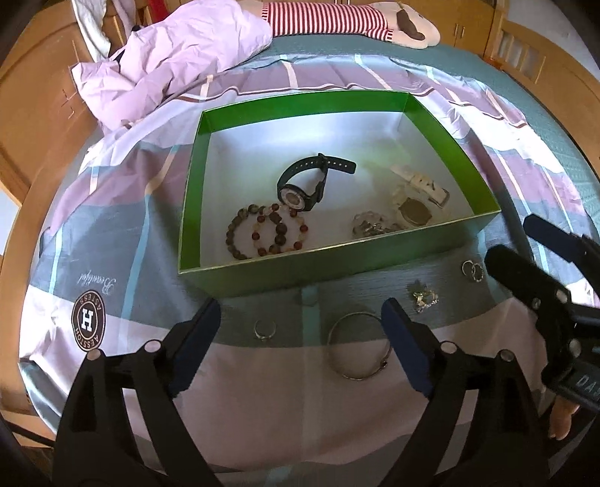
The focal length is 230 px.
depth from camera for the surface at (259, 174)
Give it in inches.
10.6 in
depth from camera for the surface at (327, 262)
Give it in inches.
6.4 in
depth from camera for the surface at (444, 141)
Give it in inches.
8.3 in
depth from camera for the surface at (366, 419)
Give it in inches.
5.7 in
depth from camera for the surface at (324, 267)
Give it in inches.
6.8 in
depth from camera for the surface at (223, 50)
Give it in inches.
16.2 in
